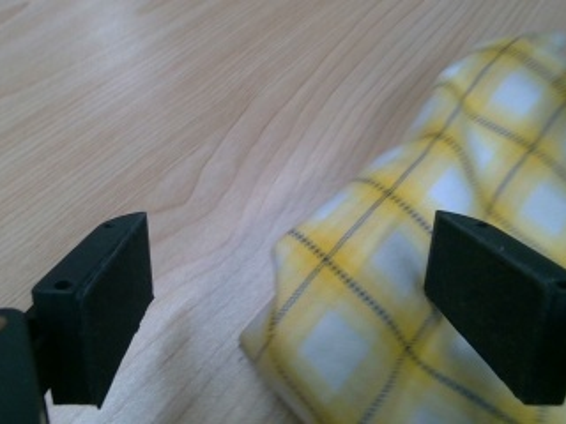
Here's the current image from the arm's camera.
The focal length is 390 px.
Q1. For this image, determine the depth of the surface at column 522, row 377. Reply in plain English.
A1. The surface at column 522, row 377 sits about 69 millimeters away.

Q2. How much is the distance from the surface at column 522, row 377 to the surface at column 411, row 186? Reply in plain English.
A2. They're about 63 millimeters apart.

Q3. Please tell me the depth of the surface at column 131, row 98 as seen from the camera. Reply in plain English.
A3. The camera is 177 millimeters from the surface at column 131, row 98.

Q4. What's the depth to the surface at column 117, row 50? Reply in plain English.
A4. I'd say 192 millimeters.

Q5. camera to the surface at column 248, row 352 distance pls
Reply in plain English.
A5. The camera is 126 millimeters from the surface at column 248, row 352.

